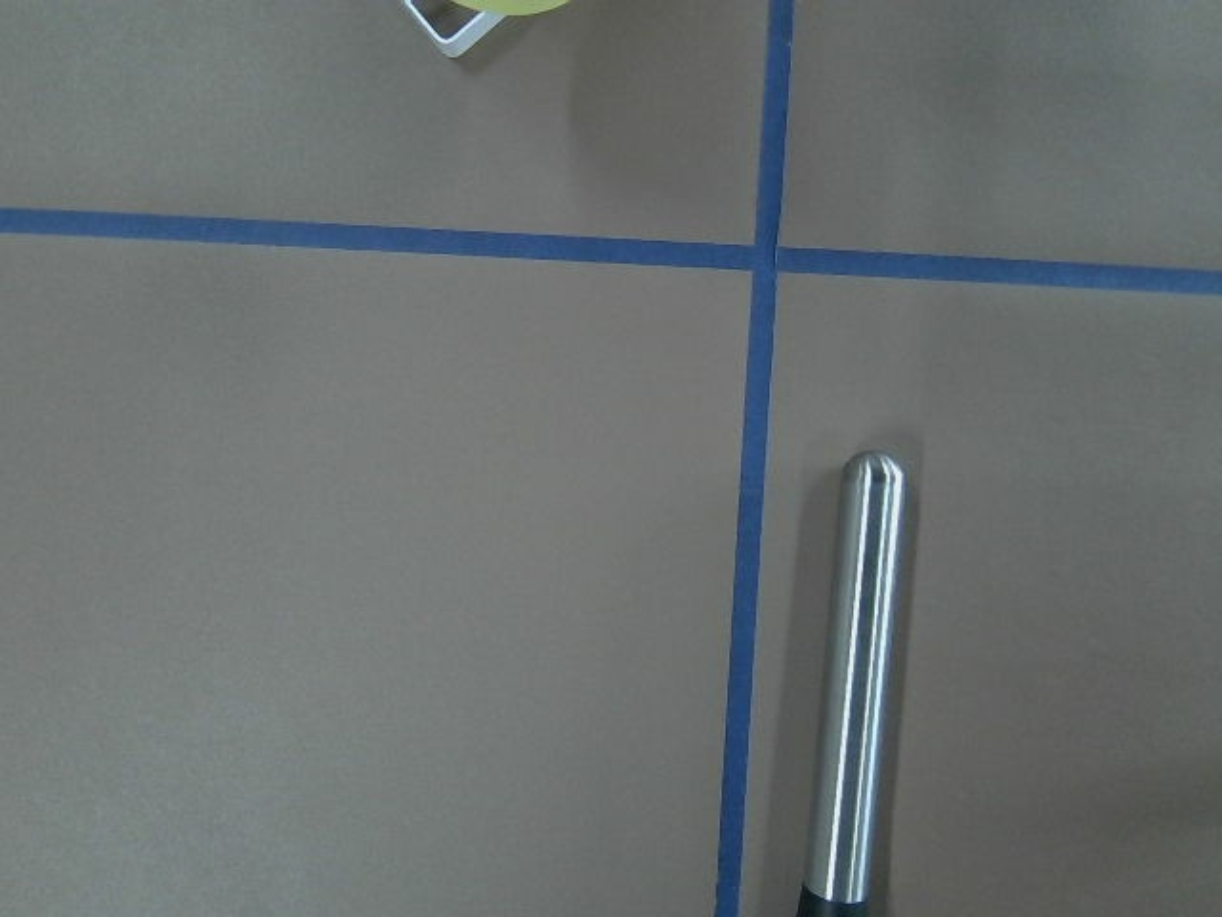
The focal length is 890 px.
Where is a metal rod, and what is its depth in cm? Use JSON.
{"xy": [871, 486], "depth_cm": 33.9}
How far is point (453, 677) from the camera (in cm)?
36.0
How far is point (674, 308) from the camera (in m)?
0.352
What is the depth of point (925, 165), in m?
0.348
